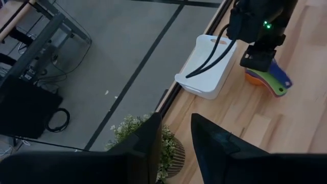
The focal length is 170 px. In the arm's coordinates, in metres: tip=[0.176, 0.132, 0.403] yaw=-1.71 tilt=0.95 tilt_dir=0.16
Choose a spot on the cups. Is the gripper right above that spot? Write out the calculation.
Cups: at (268, 82)
Spot straight below the gripper: (228, 174)
Gap right in the image ≈ 0.145 m
Gap up in the image ≈ 0.207 m
Image right, in the arm's axes = (cos(yaw), sin(yaw)) = (cos(-1.71), sin(-1.71)) = (-0.139, -0.990)
Image up, in the arm's axes = (-sin(yaw), cos(yaw)) = (0.990, -0.139)
Move = gap right × image right + gap up × image up = 0.145 × (-0.139, -0.990) + 0.207 × (0.990, -0.139) = (0.185, -0.172) m
Target = tip + move = (0.176, 0.132) + (0.185, -0.172) = (0.361, -0.040) m
Distance to move = √(0.185² + (-0.172)²) = 0.253 m
Lined up (within 0.02 m)? 0.253 ≥ 0.02, so no
